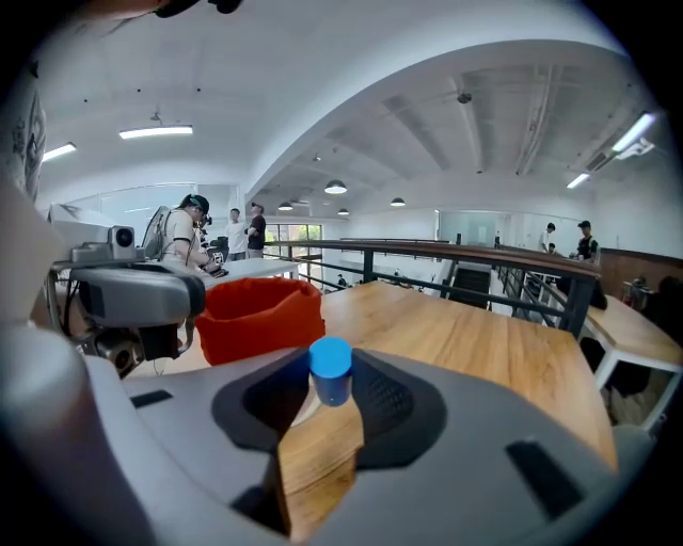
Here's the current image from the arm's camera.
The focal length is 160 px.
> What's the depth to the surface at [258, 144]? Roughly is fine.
Depth: 8 ft.
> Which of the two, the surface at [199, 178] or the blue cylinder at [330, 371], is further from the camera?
It would be the surface at [199, 178].
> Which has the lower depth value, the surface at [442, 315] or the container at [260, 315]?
The container at [260, 315] is in front.
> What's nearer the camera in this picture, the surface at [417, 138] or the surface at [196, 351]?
Looks like the surface at [196, 351].
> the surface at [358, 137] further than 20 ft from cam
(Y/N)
N
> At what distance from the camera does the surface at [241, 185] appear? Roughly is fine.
Its depth is about 10 ft.
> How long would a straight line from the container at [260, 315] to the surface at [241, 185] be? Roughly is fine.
Close to 13 ft.
